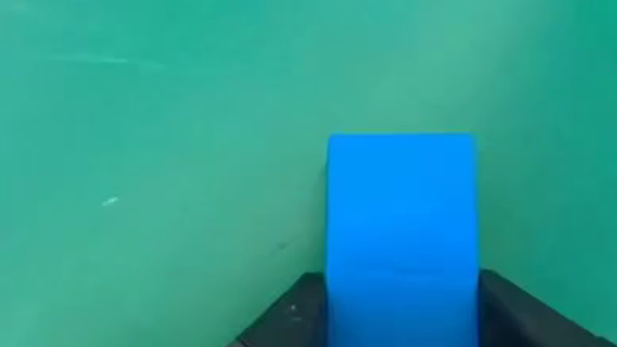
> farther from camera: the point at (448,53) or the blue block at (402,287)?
the point at (448,53)
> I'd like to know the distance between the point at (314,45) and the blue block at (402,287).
6.2 centimetres
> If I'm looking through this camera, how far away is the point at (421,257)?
9.8 centimetres
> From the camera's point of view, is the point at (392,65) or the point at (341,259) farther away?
the point at (392,65)
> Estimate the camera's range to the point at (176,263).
11.3 centimetres
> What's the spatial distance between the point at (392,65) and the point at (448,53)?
1.4 centimetres
